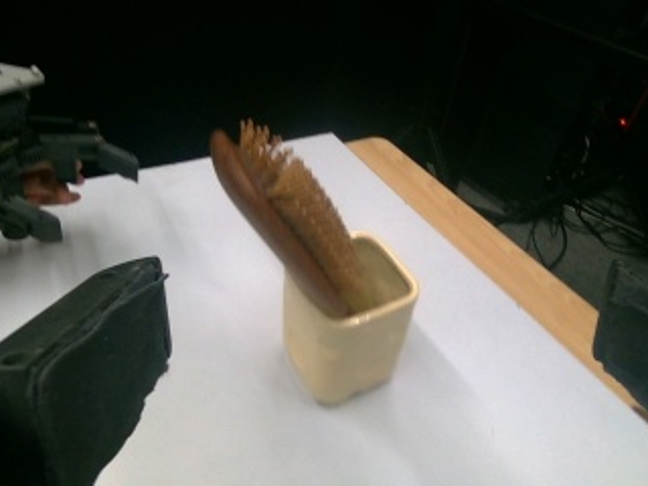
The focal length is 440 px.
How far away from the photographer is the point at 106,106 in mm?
1157

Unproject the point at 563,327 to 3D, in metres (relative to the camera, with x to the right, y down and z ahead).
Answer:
(0.258, 0.090, 0.461)

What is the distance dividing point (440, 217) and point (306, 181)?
0.393 meters

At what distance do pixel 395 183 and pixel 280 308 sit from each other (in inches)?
11.91

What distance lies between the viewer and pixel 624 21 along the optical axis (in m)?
1.386

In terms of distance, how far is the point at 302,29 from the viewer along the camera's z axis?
4.076 feet

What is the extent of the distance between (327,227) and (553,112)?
1.478 metres

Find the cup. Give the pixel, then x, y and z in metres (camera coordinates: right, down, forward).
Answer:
(349, 335), at (0.017, 0.061, 0.293)

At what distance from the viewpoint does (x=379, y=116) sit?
5.209 ft

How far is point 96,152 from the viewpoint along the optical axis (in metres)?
0.400

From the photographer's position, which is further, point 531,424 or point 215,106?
point 215,106

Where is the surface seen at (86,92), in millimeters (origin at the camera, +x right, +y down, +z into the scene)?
(-601, -382, 1131)

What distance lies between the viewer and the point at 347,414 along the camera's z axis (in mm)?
357

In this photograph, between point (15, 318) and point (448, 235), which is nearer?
point (15, 318)

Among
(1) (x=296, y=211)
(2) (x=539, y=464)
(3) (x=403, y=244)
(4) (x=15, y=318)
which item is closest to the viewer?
(1) (x=296, y=211)

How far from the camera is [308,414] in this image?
0.355 m

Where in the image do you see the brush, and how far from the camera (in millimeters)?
(288, 217), 227 millimeters

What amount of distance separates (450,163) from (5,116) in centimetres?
151.1

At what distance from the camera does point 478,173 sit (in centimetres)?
178.5
